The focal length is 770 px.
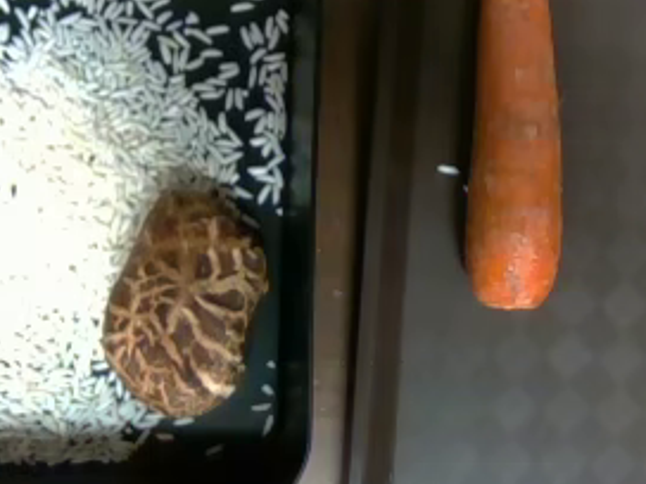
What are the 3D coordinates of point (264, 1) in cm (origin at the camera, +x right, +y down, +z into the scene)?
(-1.7, -7.4, 24.8)

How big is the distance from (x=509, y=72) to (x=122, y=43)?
11.6 cm

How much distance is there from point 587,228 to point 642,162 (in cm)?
2.9

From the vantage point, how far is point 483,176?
22.6 centimetres

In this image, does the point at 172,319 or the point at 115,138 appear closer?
the point at 172,319

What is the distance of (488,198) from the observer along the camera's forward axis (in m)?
0.224

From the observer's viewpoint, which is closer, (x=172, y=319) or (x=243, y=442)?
(x=172, y=319)

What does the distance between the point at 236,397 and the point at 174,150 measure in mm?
77

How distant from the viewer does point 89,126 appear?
0.243 m

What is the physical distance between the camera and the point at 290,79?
246 mm

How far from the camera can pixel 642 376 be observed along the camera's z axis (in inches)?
9.58

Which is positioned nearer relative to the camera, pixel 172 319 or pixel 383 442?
pixel 172 319

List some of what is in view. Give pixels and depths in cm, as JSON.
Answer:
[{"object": "carrot", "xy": [514, 112], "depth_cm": 22.3}]

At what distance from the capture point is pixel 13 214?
241mm

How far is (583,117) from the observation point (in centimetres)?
24.8

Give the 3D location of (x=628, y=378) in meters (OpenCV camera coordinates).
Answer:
(0.101, 0.045, 0.243)

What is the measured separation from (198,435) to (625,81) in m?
0.178

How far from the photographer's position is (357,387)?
0.782 feet
